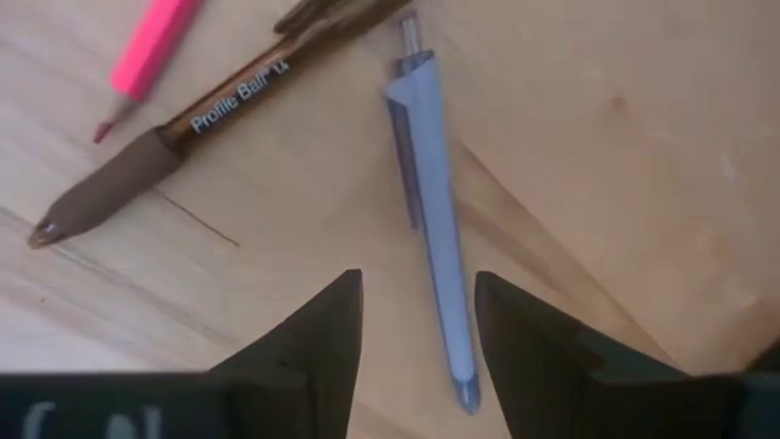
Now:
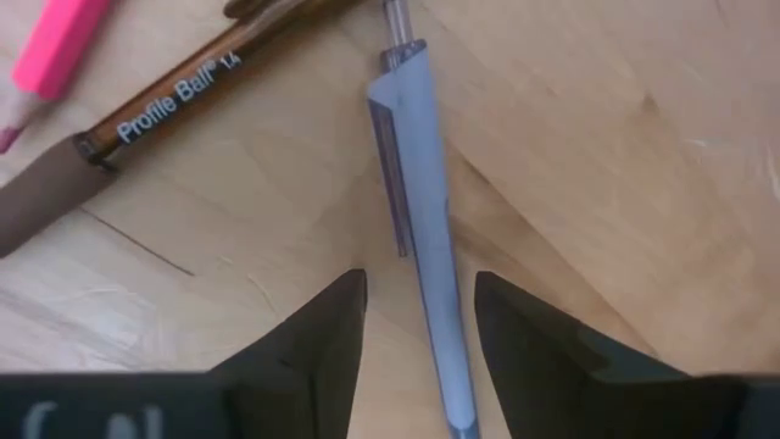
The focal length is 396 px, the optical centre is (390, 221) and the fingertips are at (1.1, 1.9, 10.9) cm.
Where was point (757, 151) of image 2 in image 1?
[714, 145]
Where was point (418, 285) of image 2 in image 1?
[427, 255]
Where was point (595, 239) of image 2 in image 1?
[576, 217]
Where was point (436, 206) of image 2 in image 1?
[442, 190]
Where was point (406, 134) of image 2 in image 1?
[418, 127]
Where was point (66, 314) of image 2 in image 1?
[135, 278]
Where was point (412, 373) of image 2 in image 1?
[421, 331]
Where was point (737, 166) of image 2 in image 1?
[698, 157]
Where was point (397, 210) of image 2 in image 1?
[410, 190]
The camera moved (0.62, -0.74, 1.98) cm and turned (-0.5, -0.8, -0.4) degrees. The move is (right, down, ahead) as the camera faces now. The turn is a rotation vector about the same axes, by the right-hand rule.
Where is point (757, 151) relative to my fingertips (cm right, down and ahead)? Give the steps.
Same point in image 1: (714, 145)
Lens distortion: small
Corrected for the turn = (714, 145) rotated by (0.5, 0.8, 0.4) degrees = (724, 143)
Disparity in x = 724 − 757 = -33 px
Pixels from centre = 724 − 390 = 334 px
Depth = (focal length × move right − pixels from centre × move ahead) ÷ disparity = (396 × 0.62 − 334 × 1.98) ÷ (-33) = (245.52 − 661.32) ÷ (-33) = -415.8 ÷ (-33) = 12.6 cm
Right of the camera = (x − centre x) × depth ÷ focal length = (757 − 390) × 12.6 ÷ 396 = 11.7 cm
Down from the camera = (y − centre y) × depth ÷ focal length = (151 − 221) × 12.6 ÷ 396 = -2.2 cm
Offset = (right, down, depth) − fingertips = (11.7, -2.2, 12.6) − (1.1, 1.9, 10.9) = (10.6, -4.1, 1.7) cm
If I closed now, would that point be between the fingertips? no
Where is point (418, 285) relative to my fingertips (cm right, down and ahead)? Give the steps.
Same point in image 1: (427, 255)
Lens distortion: small
Corrected for the turn = (427, 255) rotated by (0.5, 0.8, 0.4) degrees = (432, 252)
Disparity in y = 252 − 285 = -33 px
Pixels from centre = 252 − 221 = 31 px
Depth = (focal length × move down − pixels from centre × move ahead) ÷ disparity = (396 × (-0.74) − 31 × 1.98) ÷ (-33) = (-293.04 − 61.38) ÷ (-33) = -354.42 ÷ (-33) = 10.7 cm
Right of the camera = (x − centre x) × depth ÷ focal length = (418 − 390) × 10.7 ÷ 396 = 0.8 cm
Down from the camera = (y − centre y) × depth ÷ focal length = (285 − 221) × 10.7 ÷ 396 = 1.7 cm
Offset = (right, down, depth) − fingertips = (0.8, 1.7, 10.7) − (1.1, 1.9, 10.9) = (-0.3, -0.2, -0.2) cm
If I closed now, would that point be between the fingertips? yes
